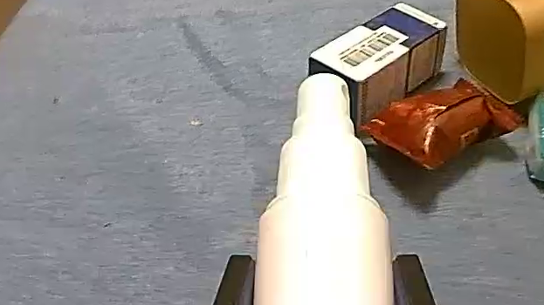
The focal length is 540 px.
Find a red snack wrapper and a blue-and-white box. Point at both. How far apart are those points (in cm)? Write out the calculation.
Red snack wrapper: pixel (428, 129), depth ~ 24.0 cm
Blue-and-white box: pixel (384, 58), depth ~ 26.7 cm
Offset in the image plane ~ 3.9 cm
Depth offset = 26.7 - 24.0 = 2.7 cm
Straight-line distance = sqrt(offset in the image plane**2 + depth offset**2) = sqrt(3.9**2 + 2.7**2) = 4.7 cm
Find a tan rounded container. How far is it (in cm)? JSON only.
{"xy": [511, 23], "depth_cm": 25.9}
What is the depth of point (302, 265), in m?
0.102
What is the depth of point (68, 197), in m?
0.246
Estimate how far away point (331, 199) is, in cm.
11.2
